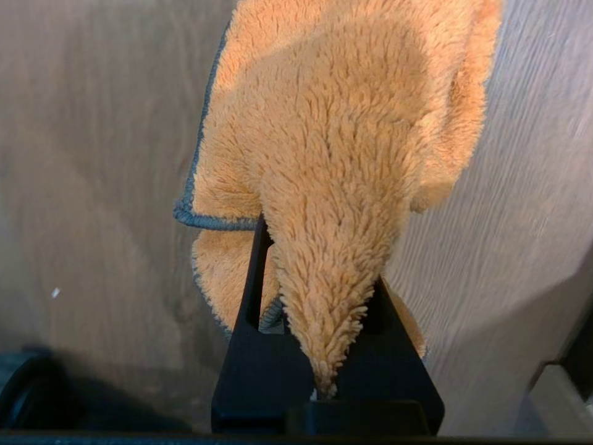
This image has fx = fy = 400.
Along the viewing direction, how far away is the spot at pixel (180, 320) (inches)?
18.6 in
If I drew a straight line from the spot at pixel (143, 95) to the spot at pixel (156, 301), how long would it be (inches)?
9.3 in
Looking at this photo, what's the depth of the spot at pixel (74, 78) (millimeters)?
348 mm
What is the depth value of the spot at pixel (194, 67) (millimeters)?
345 mm
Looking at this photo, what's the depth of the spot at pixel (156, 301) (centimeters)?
45.9 cm
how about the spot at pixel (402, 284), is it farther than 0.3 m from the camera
Yes
